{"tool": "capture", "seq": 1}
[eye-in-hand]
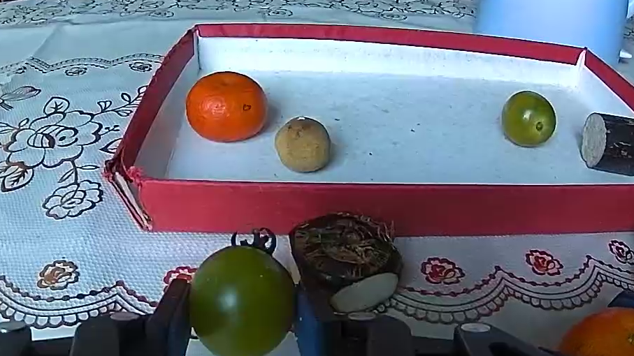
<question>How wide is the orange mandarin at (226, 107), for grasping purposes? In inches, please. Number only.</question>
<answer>1.8</answer>
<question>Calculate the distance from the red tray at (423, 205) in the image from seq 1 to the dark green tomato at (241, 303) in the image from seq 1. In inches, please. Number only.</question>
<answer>4.3</answer>
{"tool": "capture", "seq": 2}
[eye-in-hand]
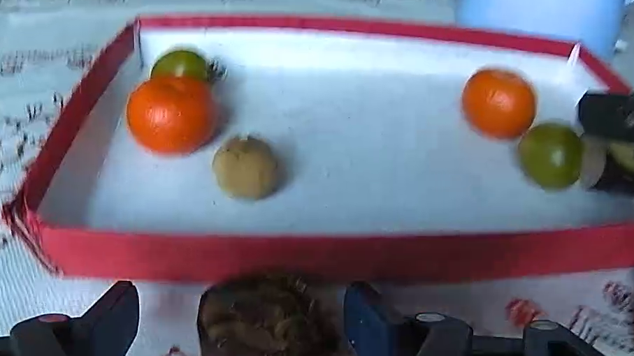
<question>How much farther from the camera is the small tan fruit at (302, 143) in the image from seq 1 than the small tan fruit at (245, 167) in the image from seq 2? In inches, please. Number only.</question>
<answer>1.5</answer>
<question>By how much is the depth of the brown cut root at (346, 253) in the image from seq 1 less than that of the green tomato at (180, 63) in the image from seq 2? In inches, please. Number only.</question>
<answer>3.5</answer>
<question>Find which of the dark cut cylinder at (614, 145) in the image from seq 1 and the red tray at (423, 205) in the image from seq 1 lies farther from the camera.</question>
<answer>dark cut cylinder</answer>
